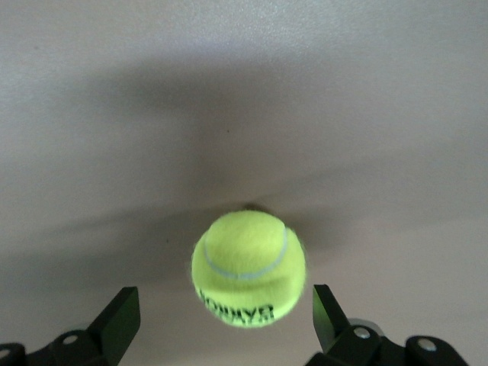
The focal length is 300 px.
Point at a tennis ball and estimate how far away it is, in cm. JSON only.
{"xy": [248, 259], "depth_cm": 15.5}
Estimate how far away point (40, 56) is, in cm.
16.1
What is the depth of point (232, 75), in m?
0.165
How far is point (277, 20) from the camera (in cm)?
15.4
